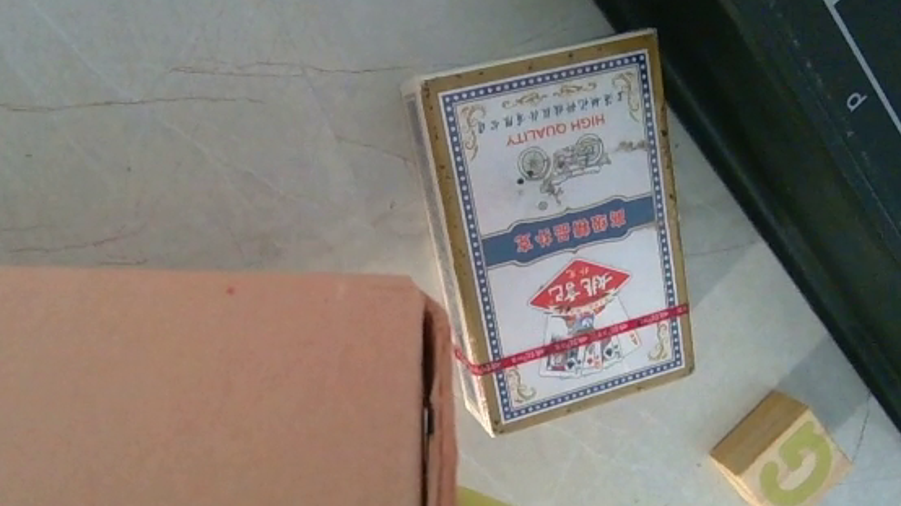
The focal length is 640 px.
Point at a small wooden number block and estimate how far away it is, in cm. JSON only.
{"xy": [779, 459], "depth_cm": 18.8}
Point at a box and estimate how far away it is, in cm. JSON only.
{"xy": [545, 150], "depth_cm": 14.7}
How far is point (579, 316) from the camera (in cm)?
15.7
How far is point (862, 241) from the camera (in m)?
0.151
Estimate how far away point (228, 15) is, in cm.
14.4
